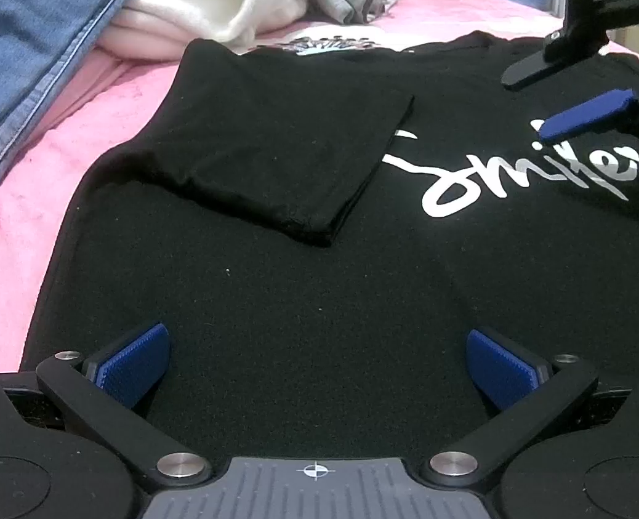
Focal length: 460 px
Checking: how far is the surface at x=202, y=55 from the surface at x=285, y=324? Approx. 24.7 centimetres
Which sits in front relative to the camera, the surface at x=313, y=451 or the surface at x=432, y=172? The surface at x=313, y=451
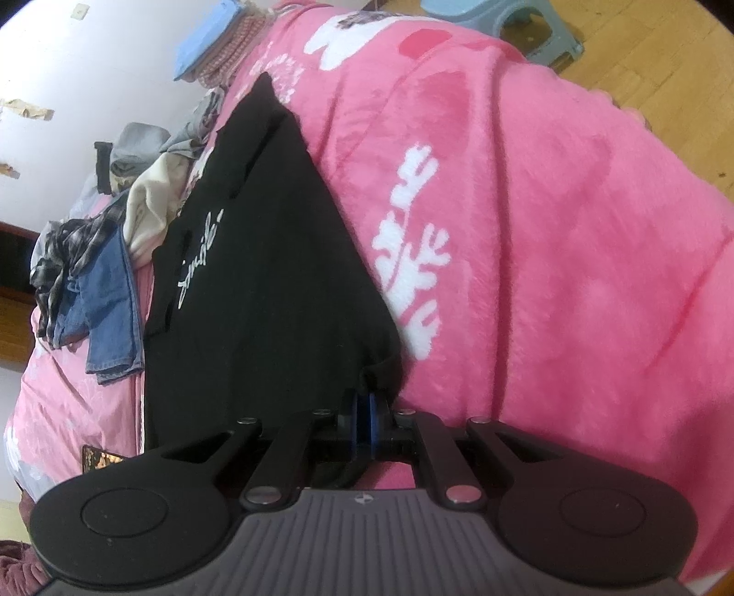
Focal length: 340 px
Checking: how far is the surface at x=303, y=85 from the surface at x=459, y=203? Approx. 27.4 centimetres
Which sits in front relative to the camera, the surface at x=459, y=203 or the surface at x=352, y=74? The surface at x=459, y=203
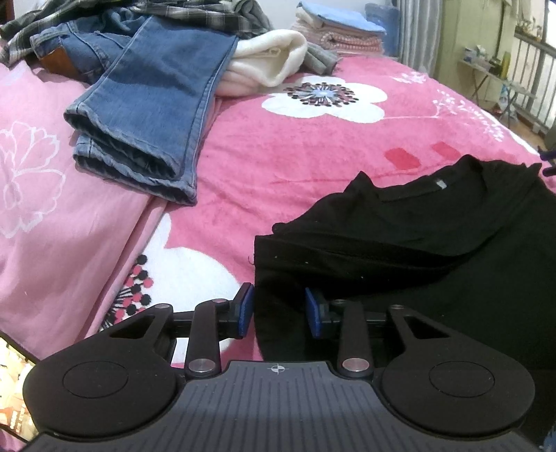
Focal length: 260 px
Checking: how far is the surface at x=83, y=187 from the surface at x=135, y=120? Approx. 8.9 centimetres
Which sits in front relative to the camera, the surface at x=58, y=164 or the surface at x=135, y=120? The surface at x=58, y=164
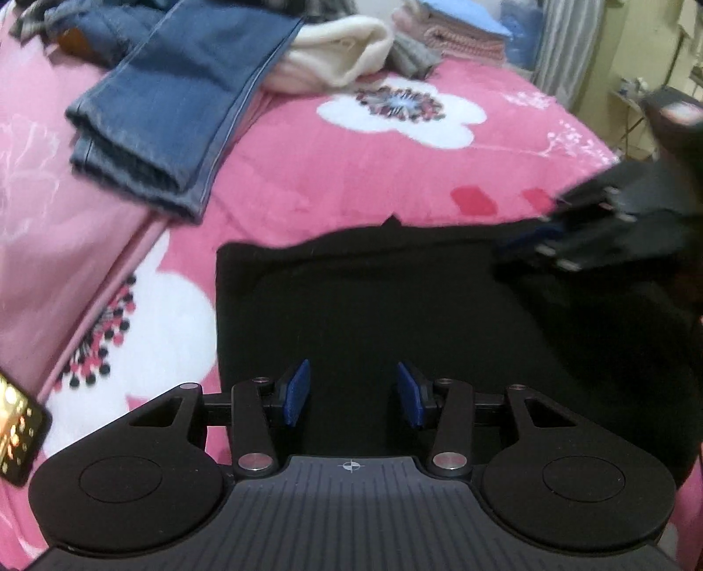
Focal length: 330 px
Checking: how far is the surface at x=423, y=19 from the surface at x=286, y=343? Approx. 76.8 centimetres
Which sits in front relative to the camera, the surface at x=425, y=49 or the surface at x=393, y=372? The surface at x=393, y=372
